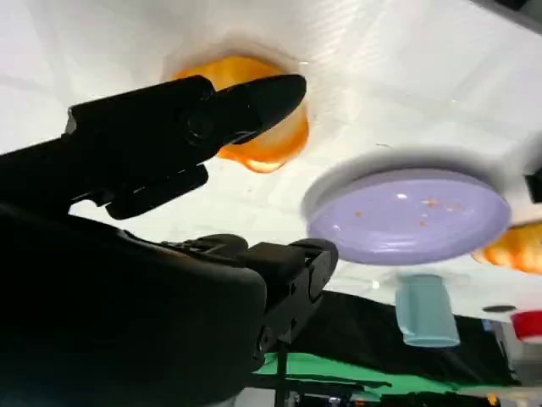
Q: Of the spot at pixel (435, 224) and the spot at pixel (152, 41), which is a longer way from the camera?
A: the spot at pixel (435, 224)
Q: What is the true 3D distance from the spot at pixel (435, 224) to the spot at pixel (440, 113)? Roughly is fine. Spell it out.
A: seven inches
Q: Quick one: depth of the spot at pixel (104, 47)? Roughly is fine. Spell it out.
A: eight inches
Q: Measured from the camera, is the spot at pixel (400, 117) farther than the spot at pixel (146, 41)?
A: yes
Q: What's the camera depth reading for the spot at pixel (395, 102)? Roughly is fine. Spell it out.
A: nine inches
Q: Looking at this photo, what's the depth of the spot at pixel (440, 113)? Roughly is fine. Spell it out.
A: nine inches
Q: From the spot at pixel (400, 117), how far is the spot at pixel (152, 41)? Roughly is fine. Spell it out.
A: seven inches
